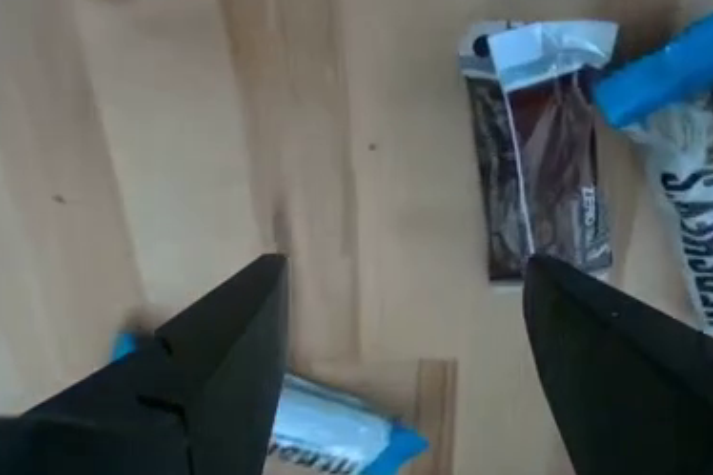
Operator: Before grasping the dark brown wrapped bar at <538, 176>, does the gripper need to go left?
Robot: no
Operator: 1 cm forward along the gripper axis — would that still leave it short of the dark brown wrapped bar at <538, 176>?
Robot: yes
